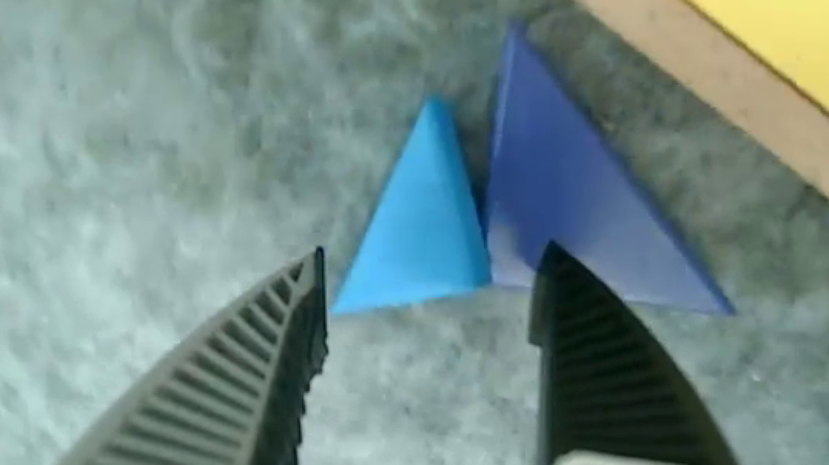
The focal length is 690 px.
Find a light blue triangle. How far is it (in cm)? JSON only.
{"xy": [421, 231], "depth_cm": 13.0}
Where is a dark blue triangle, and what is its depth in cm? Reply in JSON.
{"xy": [570, 197], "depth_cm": 12.8}
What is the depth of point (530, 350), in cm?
14.5
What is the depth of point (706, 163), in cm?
12.8
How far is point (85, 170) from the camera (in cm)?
14.2
